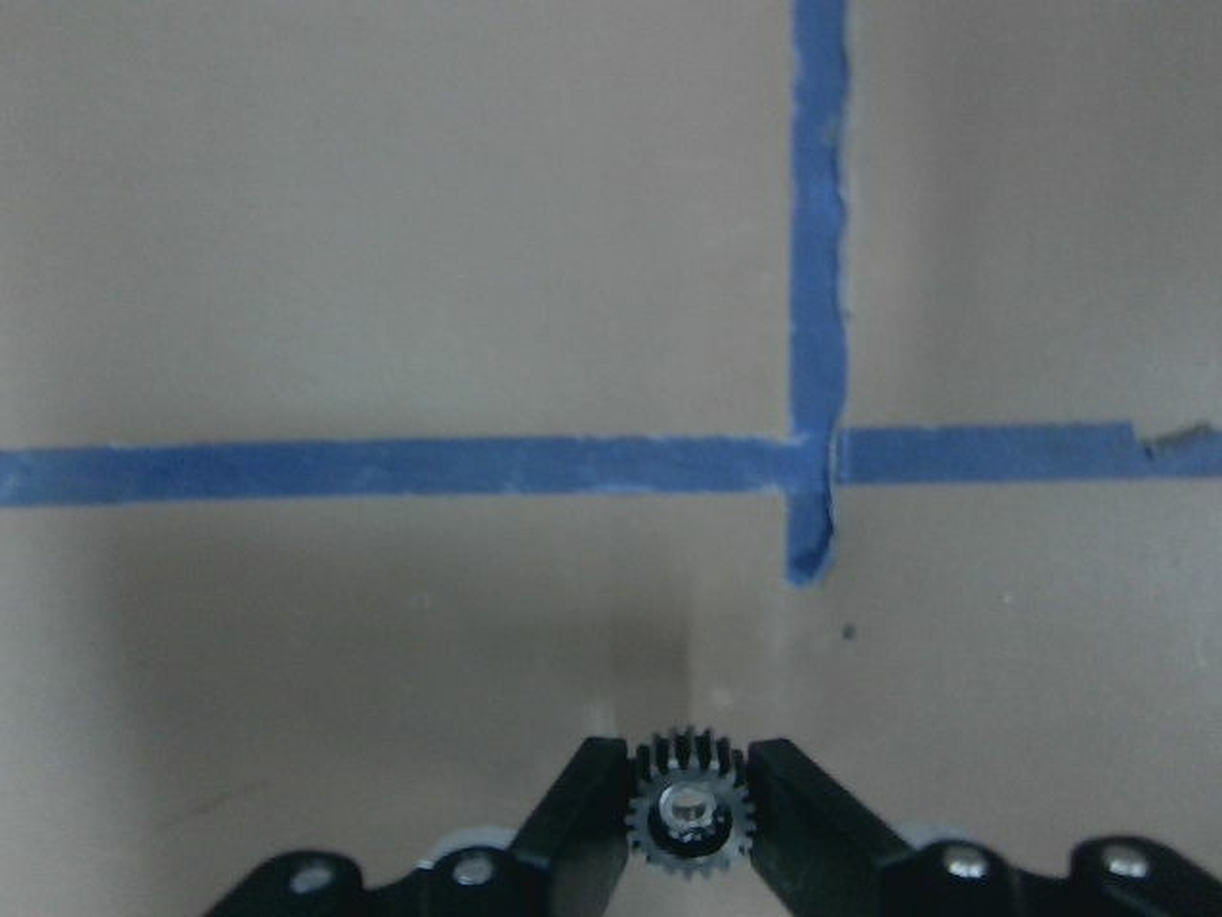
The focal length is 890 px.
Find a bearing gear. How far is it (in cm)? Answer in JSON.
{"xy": [690, 820], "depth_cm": 14.2}
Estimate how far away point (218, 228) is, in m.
0.15
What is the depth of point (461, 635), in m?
0.17
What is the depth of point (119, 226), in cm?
14.5
